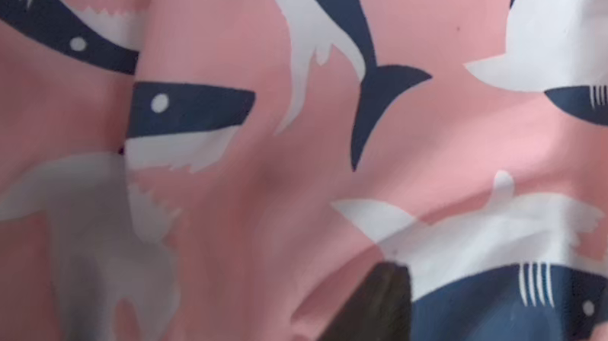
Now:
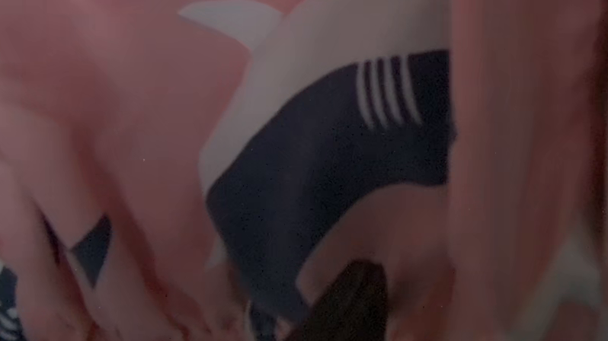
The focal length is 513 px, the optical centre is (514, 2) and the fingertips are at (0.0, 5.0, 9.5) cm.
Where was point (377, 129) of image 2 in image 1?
[529, 306]
